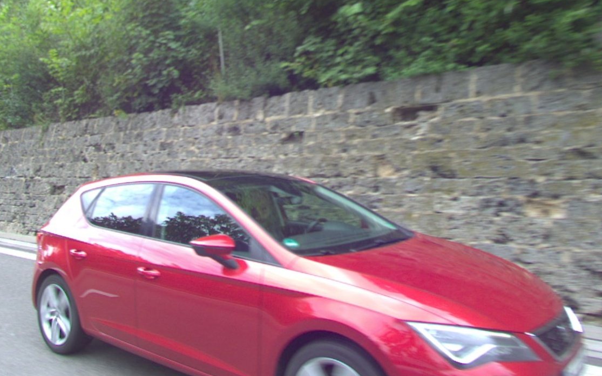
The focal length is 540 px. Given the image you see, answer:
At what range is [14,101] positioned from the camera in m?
13.1

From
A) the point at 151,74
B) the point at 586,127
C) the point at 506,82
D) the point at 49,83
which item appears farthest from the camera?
the point at 49,83

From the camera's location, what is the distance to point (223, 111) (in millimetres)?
8279

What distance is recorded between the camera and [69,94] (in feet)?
38.4

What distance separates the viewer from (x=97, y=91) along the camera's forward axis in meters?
10.7

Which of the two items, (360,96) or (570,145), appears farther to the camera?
(360,96)

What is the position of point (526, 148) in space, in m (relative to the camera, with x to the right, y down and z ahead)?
(2.22, -0.39, 5.59)

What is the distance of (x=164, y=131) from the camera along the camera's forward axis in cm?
900

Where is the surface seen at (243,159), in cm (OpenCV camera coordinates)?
(-84, -40, 775)

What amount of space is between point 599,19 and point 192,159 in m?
5.56

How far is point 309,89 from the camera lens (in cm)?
812

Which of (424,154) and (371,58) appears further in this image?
(371,58)

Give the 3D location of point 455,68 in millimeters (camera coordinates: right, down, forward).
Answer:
(1716, -1309, 6199)

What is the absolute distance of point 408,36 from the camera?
6571mm

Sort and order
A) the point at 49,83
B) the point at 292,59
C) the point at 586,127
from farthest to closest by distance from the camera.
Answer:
the point at 49,83
the point at 292,59
the point at 586,127

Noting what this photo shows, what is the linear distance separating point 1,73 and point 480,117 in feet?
38.4

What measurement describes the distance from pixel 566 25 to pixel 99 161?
26.0ft

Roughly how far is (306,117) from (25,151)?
26.2 ft

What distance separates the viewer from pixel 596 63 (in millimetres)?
5380

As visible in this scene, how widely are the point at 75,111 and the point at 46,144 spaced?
0.96 meters

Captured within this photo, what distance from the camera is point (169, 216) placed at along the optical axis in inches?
226

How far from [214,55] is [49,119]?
5519mm

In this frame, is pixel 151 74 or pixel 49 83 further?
pixel 49 83
